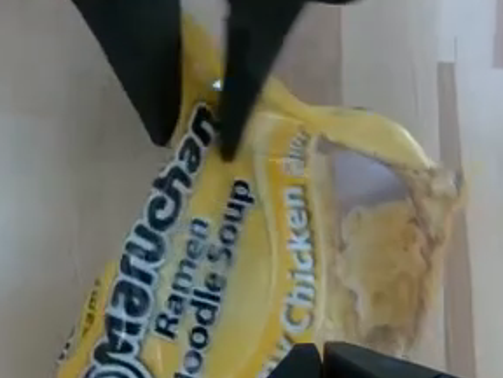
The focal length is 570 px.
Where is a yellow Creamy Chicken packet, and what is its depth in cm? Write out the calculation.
Position in the image: (283, 245)
Opposite edges: (125, 238), (409, 347)
Span in the image = √((409 - 125)² + (347 - 238)²) = 304 px
Real span ≈ 9.3 cm
Distance = focal length × real span / span in the image = 570 × 9.3 / 304 = 17.4 cm
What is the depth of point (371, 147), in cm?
18.2
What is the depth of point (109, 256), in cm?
18.6
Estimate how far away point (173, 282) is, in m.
0.161
